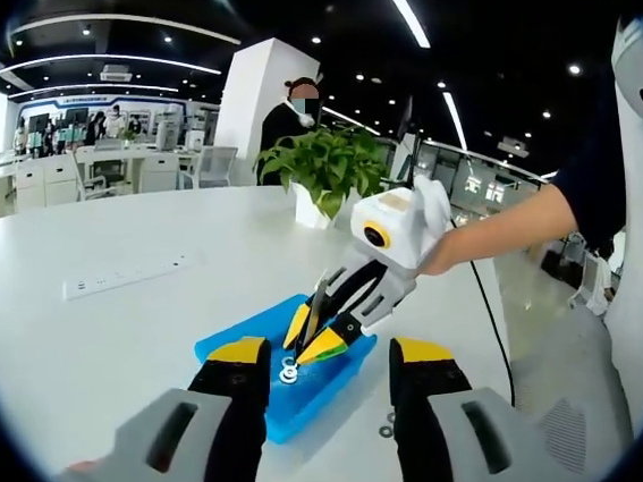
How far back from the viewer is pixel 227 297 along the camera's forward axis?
1.148 ft

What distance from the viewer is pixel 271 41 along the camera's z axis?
7.747ft

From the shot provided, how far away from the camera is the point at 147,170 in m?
1.923

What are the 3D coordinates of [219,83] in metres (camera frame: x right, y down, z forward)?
(-2.342, -3.528, 4.205)

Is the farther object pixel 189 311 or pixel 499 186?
pixel 499 186

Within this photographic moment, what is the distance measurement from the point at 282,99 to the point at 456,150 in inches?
174.05

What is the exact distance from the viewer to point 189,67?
3415 mm

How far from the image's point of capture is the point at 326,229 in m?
0.769

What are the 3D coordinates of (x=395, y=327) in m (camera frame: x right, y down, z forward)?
(0.119, 0.141, 0.361)

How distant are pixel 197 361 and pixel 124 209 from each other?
25.38 inches

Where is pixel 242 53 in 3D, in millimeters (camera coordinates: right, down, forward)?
(-1240, -2831, 2684)

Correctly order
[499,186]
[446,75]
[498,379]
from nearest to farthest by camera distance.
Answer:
[498,379]
[446,75]
[499,186]

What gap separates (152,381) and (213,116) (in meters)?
6.546

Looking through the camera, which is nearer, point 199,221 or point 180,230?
point 180,230

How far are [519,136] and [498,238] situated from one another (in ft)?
18.430

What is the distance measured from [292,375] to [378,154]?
0.609 metres

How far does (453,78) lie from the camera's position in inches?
103.60

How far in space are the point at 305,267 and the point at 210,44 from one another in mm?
4420

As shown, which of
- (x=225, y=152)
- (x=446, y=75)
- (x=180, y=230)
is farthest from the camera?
(x=446, y=75)

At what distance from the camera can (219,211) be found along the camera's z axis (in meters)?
0.743

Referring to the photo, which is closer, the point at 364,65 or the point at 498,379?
the point at 498,379

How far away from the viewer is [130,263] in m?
0.348

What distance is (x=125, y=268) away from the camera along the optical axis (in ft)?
1.075
